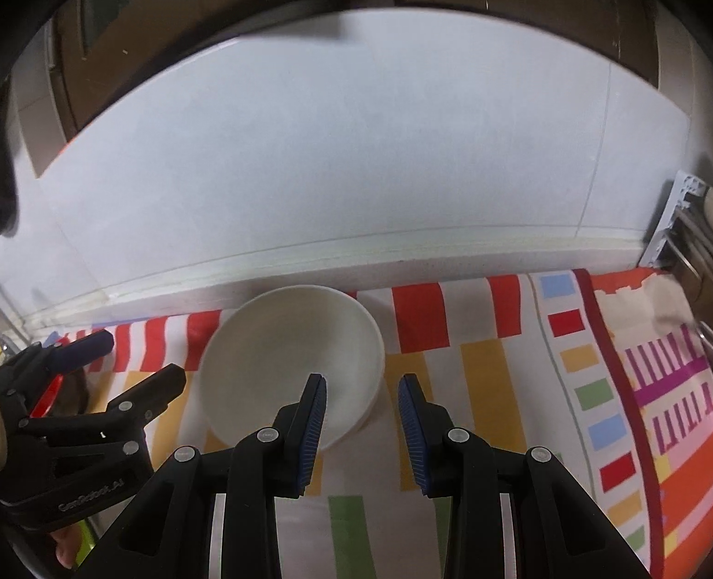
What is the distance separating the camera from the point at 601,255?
20.7 cm

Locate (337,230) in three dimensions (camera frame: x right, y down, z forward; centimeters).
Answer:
(-1.5, -4.6, 21.6)

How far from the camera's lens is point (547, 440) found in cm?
13.5

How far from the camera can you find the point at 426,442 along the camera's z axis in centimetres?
7.2

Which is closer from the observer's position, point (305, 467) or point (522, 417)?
point (305, 467)

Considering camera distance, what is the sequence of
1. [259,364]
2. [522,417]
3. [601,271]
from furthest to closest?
[601,271], [259,364], [522,417]

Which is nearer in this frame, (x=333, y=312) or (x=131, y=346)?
(x=333, y=312)

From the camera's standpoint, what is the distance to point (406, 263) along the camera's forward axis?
0.721ft

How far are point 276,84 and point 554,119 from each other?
0.627ft

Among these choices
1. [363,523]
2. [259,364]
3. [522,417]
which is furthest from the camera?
[259,364]

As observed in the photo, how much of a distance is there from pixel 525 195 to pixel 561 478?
20.6cm

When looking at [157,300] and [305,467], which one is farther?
[157,300]

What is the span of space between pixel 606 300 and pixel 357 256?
9.76 inches

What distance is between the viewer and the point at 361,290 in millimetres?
227

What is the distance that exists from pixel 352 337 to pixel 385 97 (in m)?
0.153

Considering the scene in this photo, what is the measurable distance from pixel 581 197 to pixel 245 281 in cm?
30.7

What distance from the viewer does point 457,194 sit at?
193mm

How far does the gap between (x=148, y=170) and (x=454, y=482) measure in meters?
0.260

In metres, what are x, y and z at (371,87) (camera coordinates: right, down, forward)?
(0.008, -0.123, 0.140)

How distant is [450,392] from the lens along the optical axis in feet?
0.574

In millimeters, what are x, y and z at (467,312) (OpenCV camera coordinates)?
(85, 17, 206)

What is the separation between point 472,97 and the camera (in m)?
0.141

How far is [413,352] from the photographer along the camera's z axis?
200mm
